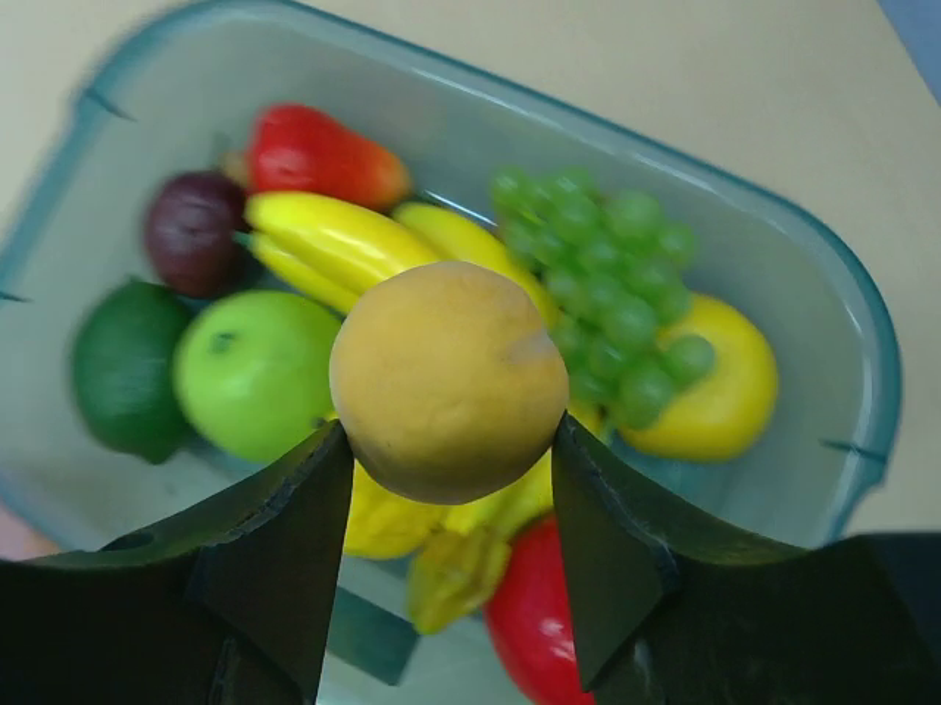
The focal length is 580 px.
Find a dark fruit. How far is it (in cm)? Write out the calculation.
Pixel: (194, 216)
Edge pixels: (196, 172), (196, 297)
Size in the image = 297 − 172 = 125 px
Physical size ≈ 6.3 cm
Distance from the camera = focal length × physical size ÷ size in the image = 580 × 6.3 ÷ 125 = 29.2 cm
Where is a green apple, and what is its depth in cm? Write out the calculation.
Pixel: (253, 359)
Edge pixels: (246, 459), (261, 291)
Size in the image = √((261 − 246)² + (459 − 291)²) = 169 px
Physical size ≈ 7.5 cm
Distance from the camera = focal length × physical size ÷ size in the image = 580 × 7.5 ÷ 169 = 25.7 cm
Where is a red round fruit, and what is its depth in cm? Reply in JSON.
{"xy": [527, 616], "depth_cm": 21.9}
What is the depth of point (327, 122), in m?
0.286
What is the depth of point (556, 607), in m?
0.216
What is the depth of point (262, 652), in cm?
8.3
